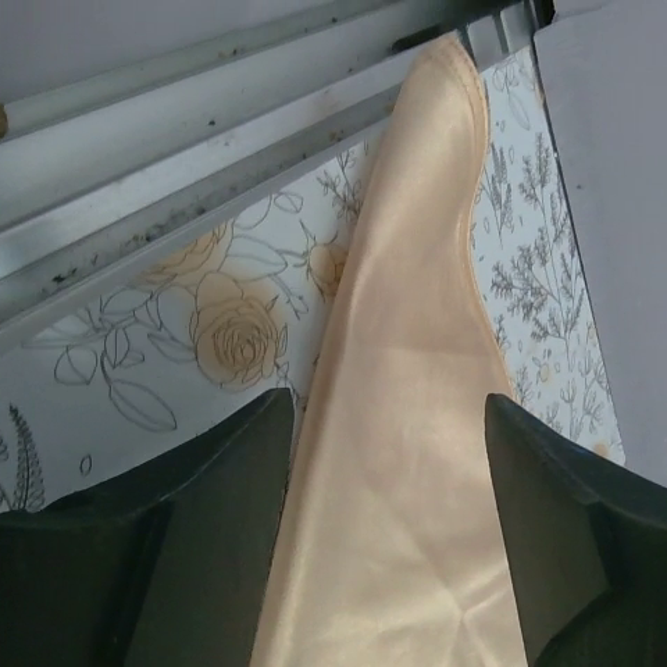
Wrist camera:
From the end effector fingertips to the napkin @ (402, 348) it is 0.05 metres.
The gripper's remaining advance to be level with the metal rail @ (166, 167) is 0.05 metres.
Laterally, the metal rail @ (166, 167) lies away from the gripper tips by 0.06 metres left.
